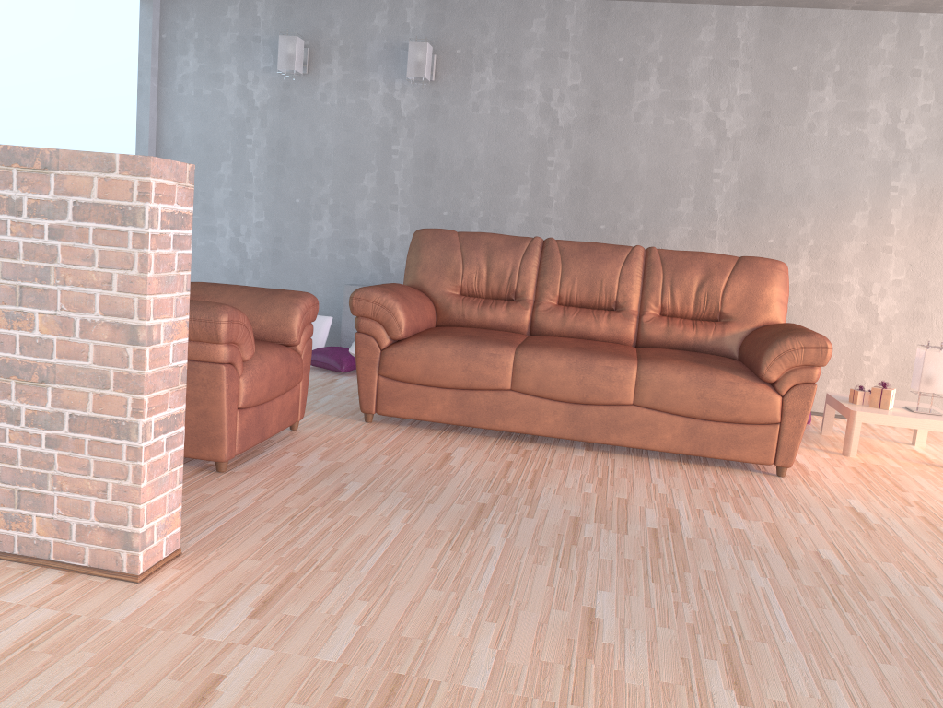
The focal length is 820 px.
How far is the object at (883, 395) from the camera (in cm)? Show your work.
Edge pixels: (882, 380), (882, 409)
Actual span: about 14.9 cm
Span in the image = 409 - 380 = 29 px
Depth = focal length * actual span / span in the image = 820 * 14.9 / 29 = 421.3 cm
